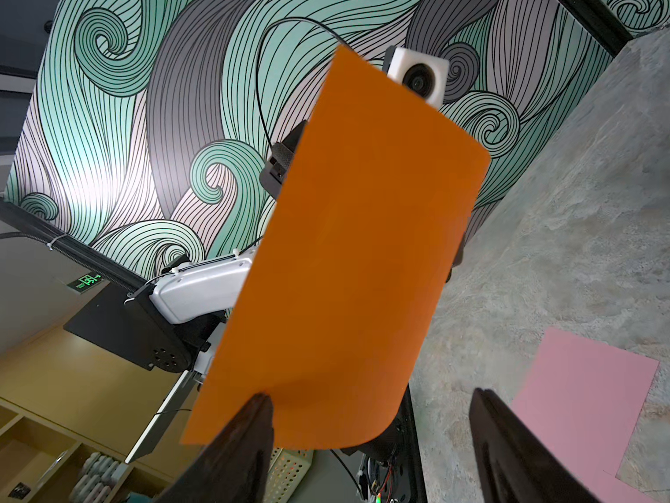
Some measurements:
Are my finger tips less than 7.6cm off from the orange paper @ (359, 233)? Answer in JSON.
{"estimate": true}
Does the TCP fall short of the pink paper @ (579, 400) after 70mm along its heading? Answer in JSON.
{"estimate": true}
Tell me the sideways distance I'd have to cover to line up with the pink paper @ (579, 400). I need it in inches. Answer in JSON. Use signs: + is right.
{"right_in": 8.3}
